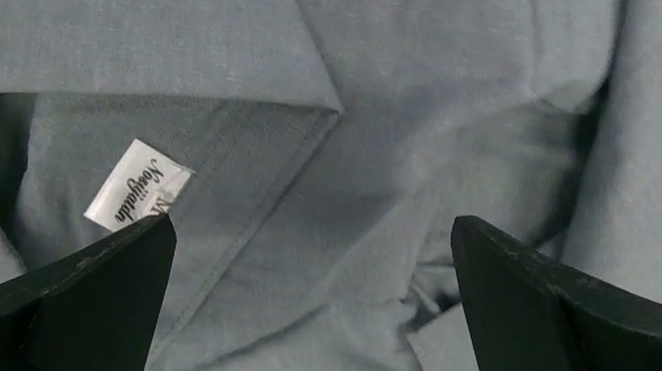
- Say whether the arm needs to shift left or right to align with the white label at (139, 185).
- Left.
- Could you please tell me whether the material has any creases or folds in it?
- Yes, the material is folded and creased in several places.
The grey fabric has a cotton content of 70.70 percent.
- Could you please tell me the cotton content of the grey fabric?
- The cotton content of the grey fabric is 70.70 percent.
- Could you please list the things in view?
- Grey fabric, a white label, two black gripper fingers
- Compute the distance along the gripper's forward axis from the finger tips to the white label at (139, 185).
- Around 0.030 m.
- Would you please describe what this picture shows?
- A gripper's two black fingers are held over folded, wrinkled grey fabric that has a small white tag with dark lettering.
